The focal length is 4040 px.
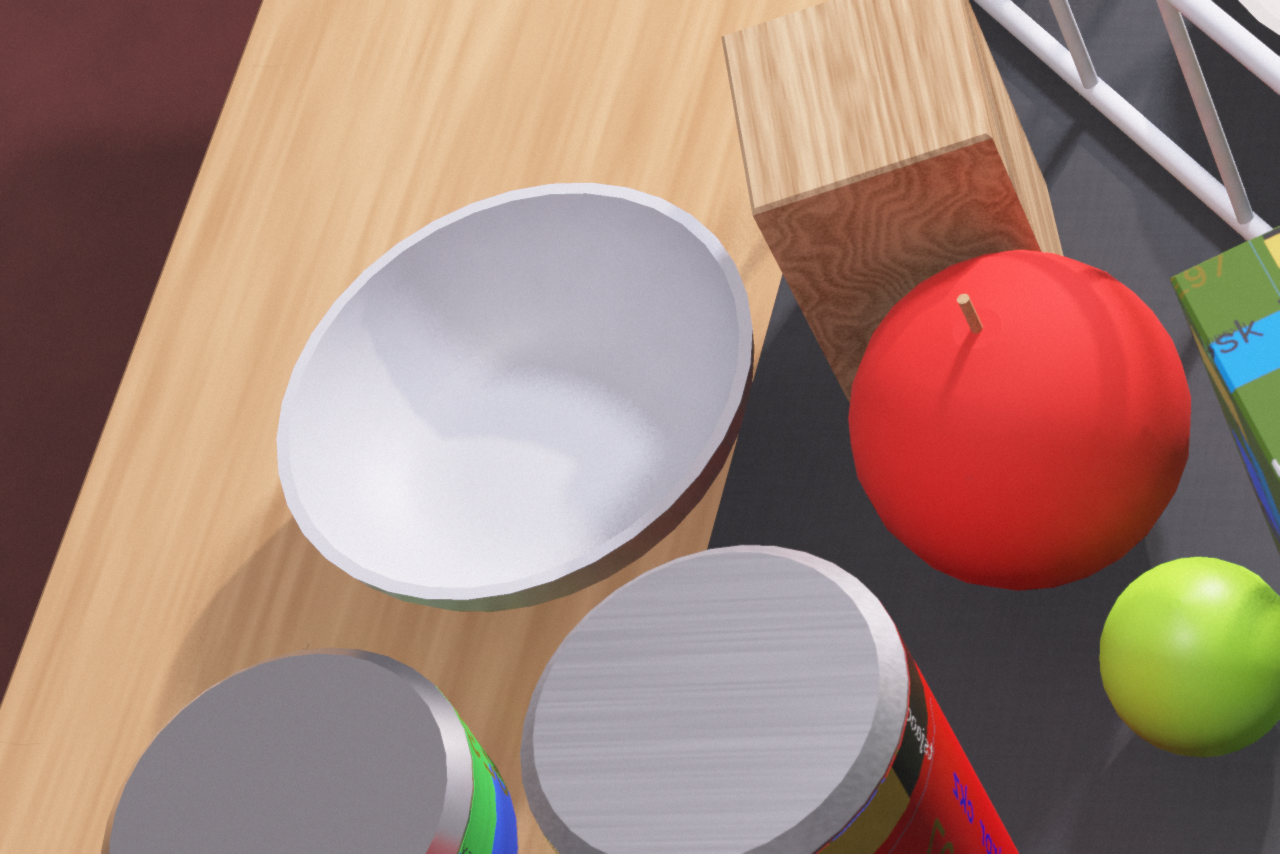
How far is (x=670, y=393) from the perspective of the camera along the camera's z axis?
35.94 inches

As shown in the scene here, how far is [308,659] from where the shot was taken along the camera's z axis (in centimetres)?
86.5

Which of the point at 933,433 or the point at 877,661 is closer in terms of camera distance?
the point at 877,661

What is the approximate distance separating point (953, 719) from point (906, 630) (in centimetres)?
2.6

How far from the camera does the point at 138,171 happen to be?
223.1 cm

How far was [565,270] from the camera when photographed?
0.93 meters

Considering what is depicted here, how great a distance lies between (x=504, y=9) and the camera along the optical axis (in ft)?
3.32

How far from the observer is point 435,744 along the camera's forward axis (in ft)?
2.75

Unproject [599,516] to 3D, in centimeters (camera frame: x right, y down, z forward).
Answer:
(-0.9, 2.0, 89.9)

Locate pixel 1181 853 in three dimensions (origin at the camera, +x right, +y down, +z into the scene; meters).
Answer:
(0.108, 0.085, 0.804)

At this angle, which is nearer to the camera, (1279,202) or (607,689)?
(607,689)

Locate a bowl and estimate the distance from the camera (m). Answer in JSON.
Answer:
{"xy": [518, 398], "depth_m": 0.928}

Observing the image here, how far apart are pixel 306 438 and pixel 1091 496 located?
196 mm

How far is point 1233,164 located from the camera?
86.7 cm

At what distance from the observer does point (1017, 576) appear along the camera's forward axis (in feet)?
2.70

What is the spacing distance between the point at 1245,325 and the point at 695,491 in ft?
0.89

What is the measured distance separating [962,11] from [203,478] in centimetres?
22.5

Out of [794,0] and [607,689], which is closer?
[607,689]
